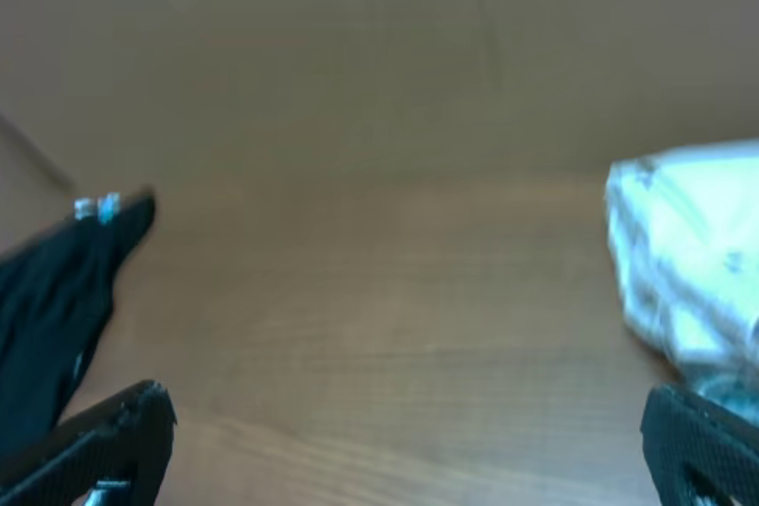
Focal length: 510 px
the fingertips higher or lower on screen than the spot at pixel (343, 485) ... higher
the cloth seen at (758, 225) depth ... 0.399 m
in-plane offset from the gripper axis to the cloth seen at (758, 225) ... 0.278 m right, 0.096 m down
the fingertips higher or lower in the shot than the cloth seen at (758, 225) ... lower
